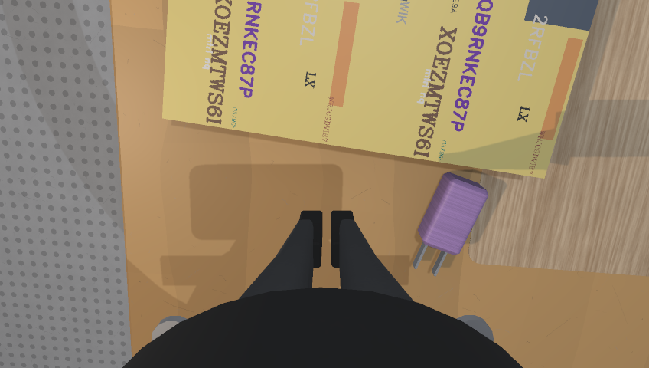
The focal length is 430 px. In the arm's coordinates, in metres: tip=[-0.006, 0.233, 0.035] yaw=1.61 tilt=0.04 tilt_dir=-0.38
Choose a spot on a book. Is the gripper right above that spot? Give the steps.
Book: at (383, 73)
Spot straight below the gripper: (330, 161)
Gap right in the image: about 0.027 m
Gap up in the image: about 0.050 m
Image right, in the arm's axes = (cos(yaw), sin(yaw)) = (cos(1.61), sin(1.61)) = (-0.039, 0.999)
Image up, in the arm's axes = (-sin(yaw), cos(yaw)) = (-0.999, -0.039)
Move = gap right * image right + gap up * image up = 0.027 * (-0.039, 0.999) + 0.050 * (-0.999, -0.039) = (-0.051, 0.025) m
Goal = tip + move = (-0.006, 0.233) + (-0.051, 0.025) = (-0.057, 0.258) m
Distance to move = sqrt((-0.051)^2 + 0.025^2) = 0.057 m
Lined up (within 0.02 m)? 0.057 >= 0.02, so no
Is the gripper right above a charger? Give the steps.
Charger: at (450, 217)
Spot straight below the gripper: (330, 161)
Gap right in the image: about 0.067 m
Gap up in the image: about -0.028 m
Image right, in the arm's axes = (cos(yaw), sin(yaw)) = (cos(1.61), sin(1.61)) = (-0.039, 0.999)
Image up, in the arm's axes = (-sin(yaw), cos(yaw)) = (-0.999, -0.039)
Move = gap right * image right + gap up * image up = 0.067 * (-0.039, 0.999) + (-0.028) * (-0.999, -0.039) = (0.025, 0.068) m
Goal = tip + move = (-0.006, 0.233) + (0.025, 0.068) = (0.019, 0.301) m
Distance to move = sqrt(0.025^2 + 0.068^2) = 0.072 m
Lined up (within 0.02 m)? 0.072 >= 0.02, so no
